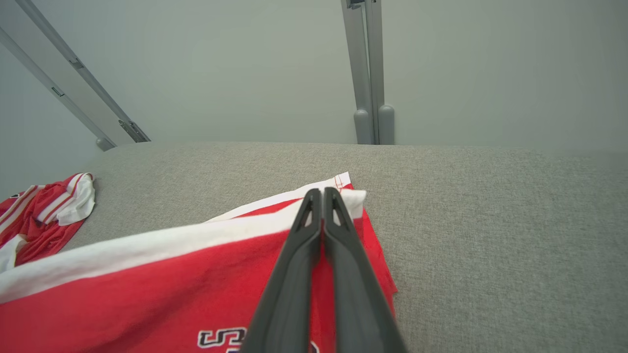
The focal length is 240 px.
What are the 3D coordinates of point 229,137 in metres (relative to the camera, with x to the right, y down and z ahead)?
(-0.295, -0.132, 0.844)

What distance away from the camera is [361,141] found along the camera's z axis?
659mm

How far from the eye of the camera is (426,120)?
582mm

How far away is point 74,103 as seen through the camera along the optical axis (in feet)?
2.65

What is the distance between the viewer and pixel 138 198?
0.36m

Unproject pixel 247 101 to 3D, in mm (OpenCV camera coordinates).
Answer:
(-193, -213, 695)

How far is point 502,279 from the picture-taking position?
0.18 m

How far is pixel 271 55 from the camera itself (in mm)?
568

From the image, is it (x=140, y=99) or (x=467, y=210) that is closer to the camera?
(x=467, y=210)

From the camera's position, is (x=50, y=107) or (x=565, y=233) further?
(x=50, y=107)

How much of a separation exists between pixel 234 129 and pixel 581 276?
0.82 meters

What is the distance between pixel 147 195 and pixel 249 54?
40.7 centimetres

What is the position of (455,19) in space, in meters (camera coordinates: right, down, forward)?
(0.249, -0.275, 0.420)

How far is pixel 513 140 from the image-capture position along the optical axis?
544 millimetres

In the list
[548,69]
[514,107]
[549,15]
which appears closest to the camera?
[549,15]

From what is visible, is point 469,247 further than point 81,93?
No

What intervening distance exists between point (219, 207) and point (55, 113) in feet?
2.96

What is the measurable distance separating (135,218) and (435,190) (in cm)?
37.9

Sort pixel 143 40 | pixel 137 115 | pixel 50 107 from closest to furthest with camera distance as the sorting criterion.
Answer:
pixel 143 40
pixel 50 107
pixel 137 115

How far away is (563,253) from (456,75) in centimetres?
41.3

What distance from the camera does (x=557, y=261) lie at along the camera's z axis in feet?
0.59

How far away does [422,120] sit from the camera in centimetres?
58.6

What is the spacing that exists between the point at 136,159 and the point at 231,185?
27.0cm
